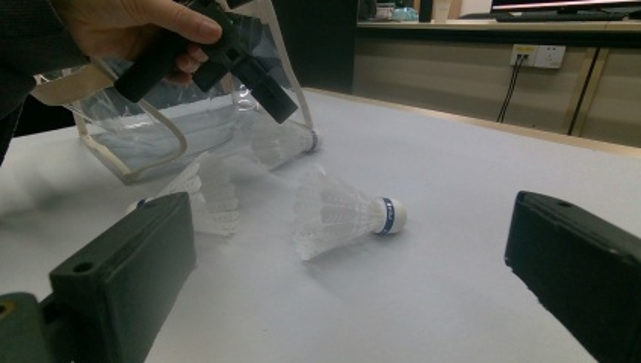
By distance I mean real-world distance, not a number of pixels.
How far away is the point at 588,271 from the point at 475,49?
1683 mm

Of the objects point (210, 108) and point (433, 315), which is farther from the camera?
point (210, 108)

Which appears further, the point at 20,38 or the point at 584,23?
the point at 584,23

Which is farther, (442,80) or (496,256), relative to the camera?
(442,80)

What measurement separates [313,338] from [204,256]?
102 mm

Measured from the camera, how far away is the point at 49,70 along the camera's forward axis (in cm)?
24.5

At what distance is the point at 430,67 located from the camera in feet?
5.44

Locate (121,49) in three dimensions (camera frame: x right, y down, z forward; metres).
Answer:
(-0.161, -0.107, 0.265)

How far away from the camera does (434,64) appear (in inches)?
64.49

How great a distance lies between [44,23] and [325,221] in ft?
0.75

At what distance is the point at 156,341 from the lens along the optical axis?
169 millimetres

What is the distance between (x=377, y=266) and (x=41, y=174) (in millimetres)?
374

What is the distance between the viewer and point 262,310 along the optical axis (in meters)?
0.18

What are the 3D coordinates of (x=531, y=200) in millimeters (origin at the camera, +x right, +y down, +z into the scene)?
(54, 5, 83)

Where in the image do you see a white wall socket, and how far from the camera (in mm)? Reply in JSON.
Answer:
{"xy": [538, 53], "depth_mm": 1337}

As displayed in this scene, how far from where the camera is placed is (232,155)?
0.39 meters

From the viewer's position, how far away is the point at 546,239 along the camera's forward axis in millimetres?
77

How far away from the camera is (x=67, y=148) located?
42.0 centimetres
